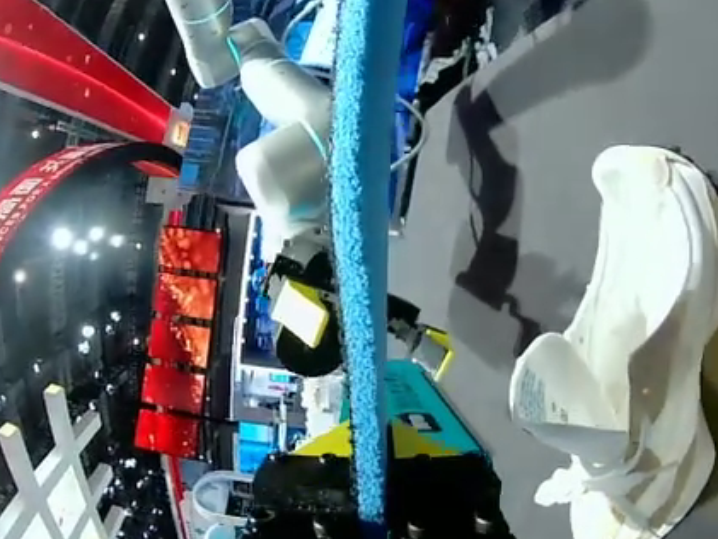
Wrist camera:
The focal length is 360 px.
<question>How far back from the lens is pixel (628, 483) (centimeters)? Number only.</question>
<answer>13.0</answer>
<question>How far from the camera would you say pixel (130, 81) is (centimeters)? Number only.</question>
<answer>434.7</answer>
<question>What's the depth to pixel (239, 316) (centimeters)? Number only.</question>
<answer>664.5</answer>
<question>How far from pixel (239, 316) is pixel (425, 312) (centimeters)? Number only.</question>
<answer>644.9</answer>
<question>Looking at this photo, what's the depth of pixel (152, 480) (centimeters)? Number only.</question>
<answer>574.3</answer>
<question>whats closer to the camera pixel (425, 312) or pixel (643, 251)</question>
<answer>pixel (643, 251)</answer>
